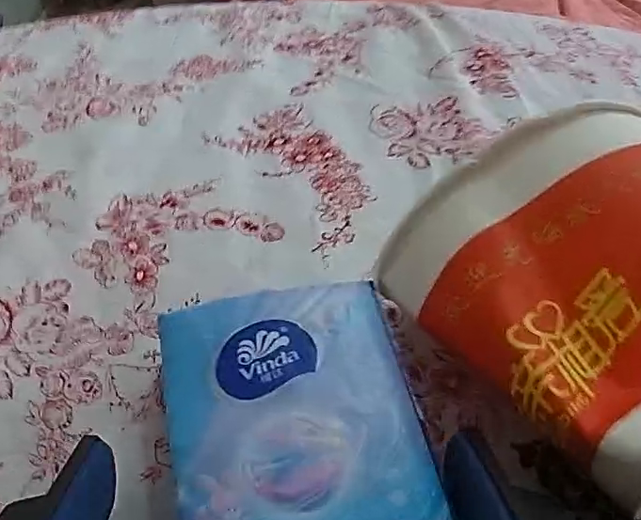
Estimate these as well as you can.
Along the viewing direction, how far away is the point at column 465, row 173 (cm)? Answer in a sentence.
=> Looking through the camera, the point at column 465, row 173 is about 13.2 centimetres away.
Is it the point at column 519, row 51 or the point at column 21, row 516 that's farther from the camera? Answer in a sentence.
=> Of the point at column 519, row 51 and the point at column 21, row 516, the one farther from the camera is the point at column 519, row 51.
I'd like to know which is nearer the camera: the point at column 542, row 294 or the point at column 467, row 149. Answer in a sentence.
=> Depth-wise, of the point at column 542, row 294 and the point at column 467, row 149, the nearer is the point at column 542, row 294.
